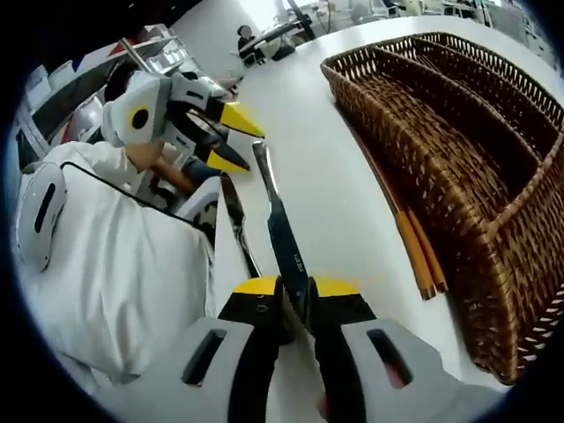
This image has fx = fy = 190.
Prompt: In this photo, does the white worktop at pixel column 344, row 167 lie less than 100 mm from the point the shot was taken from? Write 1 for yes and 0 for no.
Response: 0

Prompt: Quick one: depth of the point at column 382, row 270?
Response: 102 mm.

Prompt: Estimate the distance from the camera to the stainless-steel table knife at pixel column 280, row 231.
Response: 155 mm.

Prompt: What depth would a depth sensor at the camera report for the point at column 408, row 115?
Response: 145 mm.

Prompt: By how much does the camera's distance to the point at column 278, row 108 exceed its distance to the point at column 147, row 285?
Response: 110 mm.

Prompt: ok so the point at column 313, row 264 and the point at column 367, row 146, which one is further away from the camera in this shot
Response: The point at column 367, row 146.

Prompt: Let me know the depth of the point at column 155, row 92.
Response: 133 mm.

